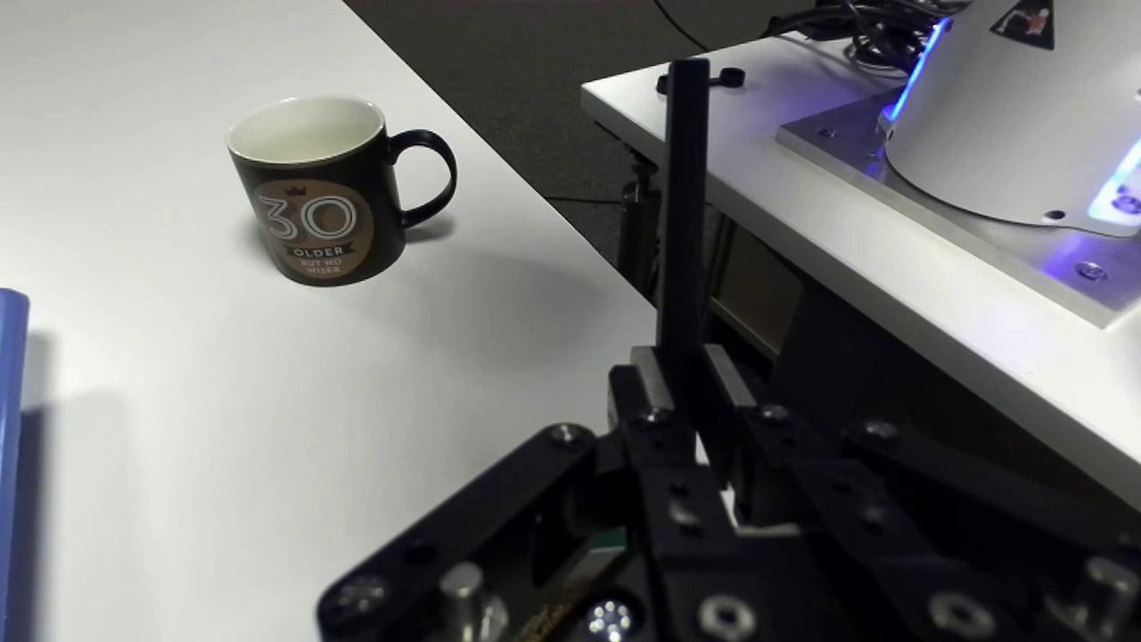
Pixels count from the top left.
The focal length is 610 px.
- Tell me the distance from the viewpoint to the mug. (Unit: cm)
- 34.6 cm
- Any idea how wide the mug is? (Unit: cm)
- 11.9 cm
